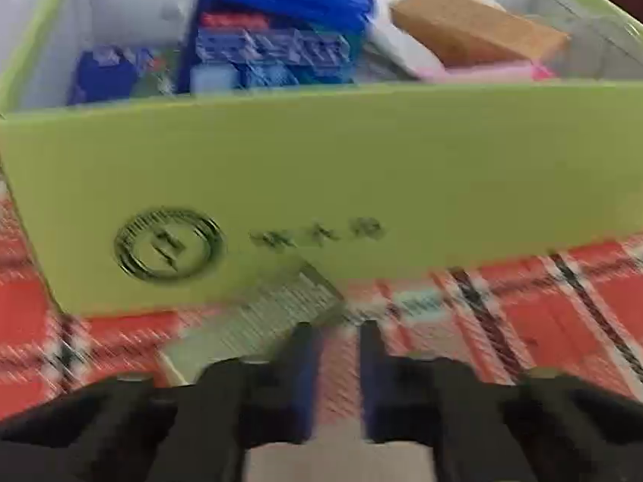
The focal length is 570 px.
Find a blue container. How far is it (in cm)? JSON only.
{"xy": [282, 13], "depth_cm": 15.7}
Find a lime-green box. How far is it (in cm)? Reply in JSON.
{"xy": [156, 201], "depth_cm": 16.0}
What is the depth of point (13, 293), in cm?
19.0
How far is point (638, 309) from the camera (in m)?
0.214
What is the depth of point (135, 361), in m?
0.176
